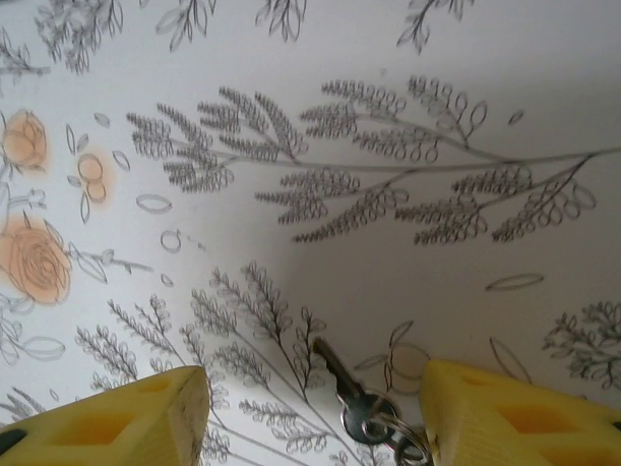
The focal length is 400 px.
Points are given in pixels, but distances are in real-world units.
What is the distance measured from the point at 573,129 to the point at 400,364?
61mm

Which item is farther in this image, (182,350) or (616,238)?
(182,350)

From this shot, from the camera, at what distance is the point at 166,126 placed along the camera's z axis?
101mm

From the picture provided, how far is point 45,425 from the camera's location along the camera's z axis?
0.065m

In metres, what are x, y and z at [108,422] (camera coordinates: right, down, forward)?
(-0.037, 0.034, 0.071)

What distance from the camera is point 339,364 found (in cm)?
9.9

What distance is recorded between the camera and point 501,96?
0.075 metres

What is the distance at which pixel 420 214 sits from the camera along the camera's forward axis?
85 mm

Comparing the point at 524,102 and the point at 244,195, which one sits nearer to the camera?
the point at 524,102

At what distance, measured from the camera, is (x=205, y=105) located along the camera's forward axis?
96 millimetres

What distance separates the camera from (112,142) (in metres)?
0.108

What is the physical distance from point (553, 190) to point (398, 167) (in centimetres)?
3.0

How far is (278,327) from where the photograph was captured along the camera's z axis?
10.3 cm

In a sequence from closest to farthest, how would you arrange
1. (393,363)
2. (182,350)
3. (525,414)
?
(525,414) → (393,363) → (182,350)

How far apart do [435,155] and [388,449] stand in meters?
0.073

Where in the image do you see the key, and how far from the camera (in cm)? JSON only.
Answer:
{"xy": [353, 394], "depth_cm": 10.0}

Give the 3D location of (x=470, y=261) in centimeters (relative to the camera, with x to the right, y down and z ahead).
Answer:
(3.4, 0.6, 8.4)
